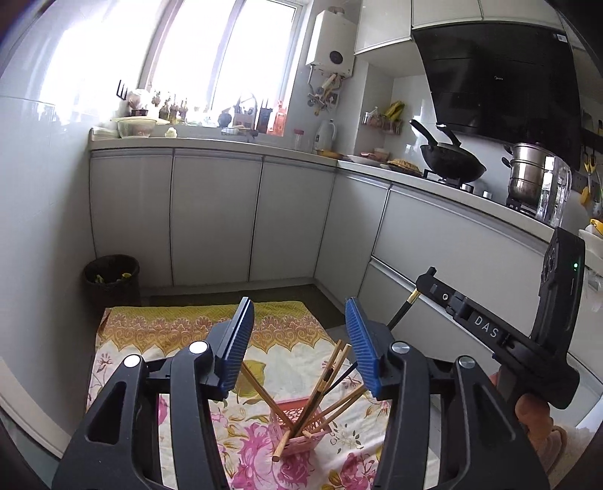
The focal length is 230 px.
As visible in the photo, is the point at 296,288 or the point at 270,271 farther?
the point at 296,288

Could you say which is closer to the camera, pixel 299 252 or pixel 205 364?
pixel 205 364

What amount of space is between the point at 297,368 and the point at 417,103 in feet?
5.437

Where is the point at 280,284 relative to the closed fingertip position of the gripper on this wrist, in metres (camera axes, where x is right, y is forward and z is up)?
(-0.120, 1.201, -0.185)

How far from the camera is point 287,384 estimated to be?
43.8 cm

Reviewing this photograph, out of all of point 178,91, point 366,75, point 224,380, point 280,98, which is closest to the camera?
point 224,380

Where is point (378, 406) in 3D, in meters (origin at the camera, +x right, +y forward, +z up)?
(0.168, 0.398, -0.348)

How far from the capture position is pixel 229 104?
4.382ft

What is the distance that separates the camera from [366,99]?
132.1cm

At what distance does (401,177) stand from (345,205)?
378 mm

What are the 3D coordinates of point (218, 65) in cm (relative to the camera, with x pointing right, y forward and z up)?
(-58.4, 117.6, 126.7)

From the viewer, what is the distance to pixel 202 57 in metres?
1.103

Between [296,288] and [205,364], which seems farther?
[296,288]

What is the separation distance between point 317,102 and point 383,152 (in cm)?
60.8

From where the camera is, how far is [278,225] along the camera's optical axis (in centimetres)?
116.0

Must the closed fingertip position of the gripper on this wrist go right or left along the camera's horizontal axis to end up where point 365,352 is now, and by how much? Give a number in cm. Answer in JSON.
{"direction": "right", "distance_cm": 2.6}

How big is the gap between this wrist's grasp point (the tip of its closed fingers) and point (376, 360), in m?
0.063

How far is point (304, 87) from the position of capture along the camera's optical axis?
139.1 cm

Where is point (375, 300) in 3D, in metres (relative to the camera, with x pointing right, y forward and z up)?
(0.322, 0.964, -0.237)

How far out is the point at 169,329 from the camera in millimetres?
482

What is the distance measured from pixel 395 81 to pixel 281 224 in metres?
1.408

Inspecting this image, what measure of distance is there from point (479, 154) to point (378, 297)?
95.8cm

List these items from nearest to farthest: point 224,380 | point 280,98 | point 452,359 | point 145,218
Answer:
point 224,380
point 452,359
point 145,218
point 280,98

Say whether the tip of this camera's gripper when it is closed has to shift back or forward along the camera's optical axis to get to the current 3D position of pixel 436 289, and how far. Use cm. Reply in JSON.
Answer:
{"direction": "forward", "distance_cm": 4.5}

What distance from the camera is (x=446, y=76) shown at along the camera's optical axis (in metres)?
0.786

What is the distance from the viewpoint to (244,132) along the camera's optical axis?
4.124 ft

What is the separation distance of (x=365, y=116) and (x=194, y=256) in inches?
52.88
